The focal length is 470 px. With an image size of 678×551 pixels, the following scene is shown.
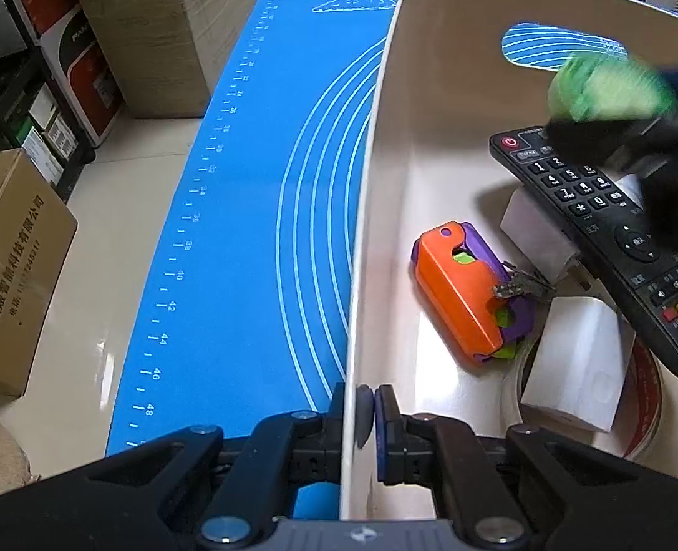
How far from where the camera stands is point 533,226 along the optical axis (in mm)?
227

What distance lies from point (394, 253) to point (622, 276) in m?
0.11

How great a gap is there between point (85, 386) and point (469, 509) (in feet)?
2.67

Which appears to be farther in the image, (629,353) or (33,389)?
(33,389)

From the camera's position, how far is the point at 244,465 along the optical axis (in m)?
0.08

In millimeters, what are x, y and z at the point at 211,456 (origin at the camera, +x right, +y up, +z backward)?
(-25, -35, -85)

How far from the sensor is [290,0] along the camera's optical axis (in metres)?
0.41

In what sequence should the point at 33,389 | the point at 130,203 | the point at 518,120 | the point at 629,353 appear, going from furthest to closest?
the point at 130,203
the point at 33,389
the point at 518,120
the point at 629,353

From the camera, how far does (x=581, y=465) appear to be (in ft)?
0.24

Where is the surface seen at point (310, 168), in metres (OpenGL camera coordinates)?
(-0.019, 0.069, -0.295)

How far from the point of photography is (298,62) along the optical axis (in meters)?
0.35

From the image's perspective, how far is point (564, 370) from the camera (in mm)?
175

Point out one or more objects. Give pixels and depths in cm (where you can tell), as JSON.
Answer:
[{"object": "blue mat", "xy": [239, 188], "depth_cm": 29.1}, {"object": "beige bin", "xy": [389, 138]}, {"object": "black remote", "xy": [614, 244], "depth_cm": 18.6}]

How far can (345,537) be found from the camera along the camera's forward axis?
0.188 ft

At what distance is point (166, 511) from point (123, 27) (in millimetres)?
1005

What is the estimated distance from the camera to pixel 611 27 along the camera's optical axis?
0.683 feet

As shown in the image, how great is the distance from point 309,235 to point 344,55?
7.18 inches

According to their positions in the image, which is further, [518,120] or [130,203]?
[130,203]
